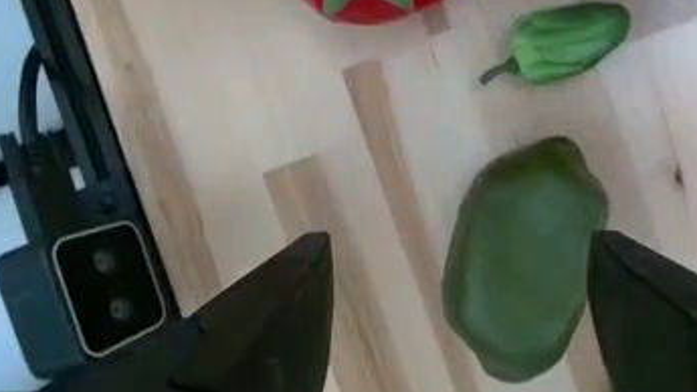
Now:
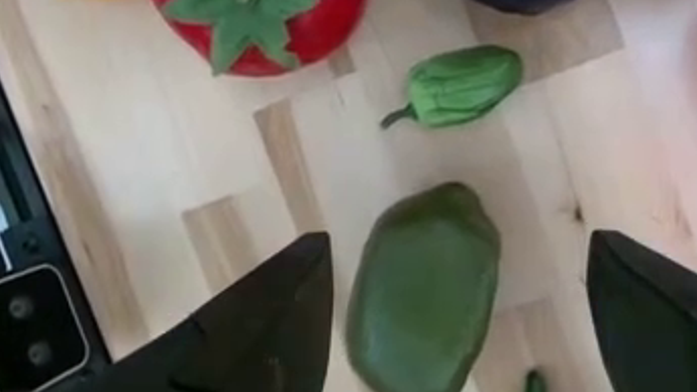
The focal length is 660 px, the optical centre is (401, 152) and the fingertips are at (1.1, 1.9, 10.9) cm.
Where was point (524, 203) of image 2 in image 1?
[623, 162]
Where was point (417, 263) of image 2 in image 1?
[521, 217]
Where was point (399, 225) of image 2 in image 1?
[503, 178]
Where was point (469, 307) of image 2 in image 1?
[574, 263]
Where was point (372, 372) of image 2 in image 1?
[472, 328]
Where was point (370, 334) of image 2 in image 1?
[472, 288]
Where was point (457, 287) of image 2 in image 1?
[562, 243]
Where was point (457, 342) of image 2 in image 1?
[565, 297]
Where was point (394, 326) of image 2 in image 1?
[496, 281]
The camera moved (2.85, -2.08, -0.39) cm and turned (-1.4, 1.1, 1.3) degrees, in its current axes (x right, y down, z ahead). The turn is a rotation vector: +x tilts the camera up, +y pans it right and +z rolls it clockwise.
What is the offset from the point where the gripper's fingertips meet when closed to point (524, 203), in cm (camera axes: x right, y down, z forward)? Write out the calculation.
Same point in image 1: (623, 162)
Lens distortion: small
Without the rotation = (623, 162) rotated by (1.4, -1.1, -1.3) degrees = (609, 141)
Disparity in x = 609 - 524 = 85 px
Pixels from centre = 609 - 401 = 208 px
Depth = (focal length * move right - pixels from centre * move ahead) / disparity = (660 * 2.85 - 208 * (-0.39)) / 85 = (1881 - (-81.12)) / 85 = 1962.12 / 85 = 23.1 cm
Right of the camera = (x - centre x) * depth / focal length = (524 - 401) * 23.1 / 660 = 4.3 cm
Down from the camera = (y - centre y) * depth / focal length = (203 - 152) * 23.1 / 660 = 1.8 cm
From the fingertips = (right, down, depth) - fingertips = (4.3, 1.8, 23.1) - (1.1, 1.9, 10.9) = (3.2, -0.1, 12.2) cm
Between the fingers? no
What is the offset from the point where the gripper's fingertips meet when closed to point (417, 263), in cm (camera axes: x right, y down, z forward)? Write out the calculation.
Same point in image 1: (521, 217)
Lens distortion: small
Without the rotation = (521, 217) rotated by (1.4, -1.1, -1.3) degrees = (509, 198)
Disparity in x = 509 - 417 = 92 px
Pixels from centre = 509 - 401 = 108 px
Depth = (focal length * move right - pixels from centre * move ahead) / disparity = (660 * 2.85 - 108 * (-0.39)) / 92 = (1881 - (-42.12)) / 92 = 1923.12 / 92 = 20.9 cm
Right of the camera = (x - centre x) * depth / focal length = (417 - 401) * 20.9 / 660 = 0.5 cm
Down from the camera = (y - centre y) * depth / focal length = (263 - 152) * 20.9 / 660 = 3.5 cm
From the fingertips = (right, down, depth) - fingertips = (0.5, 3.5, 20.9) - (1.1, 1.9, 10.9) = (-0.6, 1.6, 10.0) cm
Between the fingers? no
